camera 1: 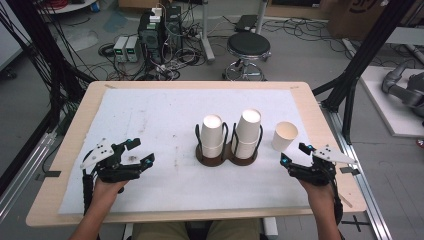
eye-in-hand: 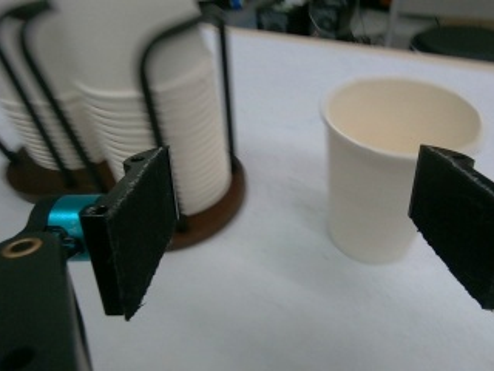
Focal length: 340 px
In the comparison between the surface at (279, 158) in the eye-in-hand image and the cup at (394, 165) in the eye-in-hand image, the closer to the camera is the cup at (394, 165) in the eye-in-hand image.
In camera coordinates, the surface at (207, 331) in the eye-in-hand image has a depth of 18 cm.
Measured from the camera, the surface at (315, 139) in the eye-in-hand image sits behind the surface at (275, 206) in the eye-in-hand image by 6 cm.
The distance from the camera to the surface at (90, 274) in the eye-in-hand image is 21 cm.
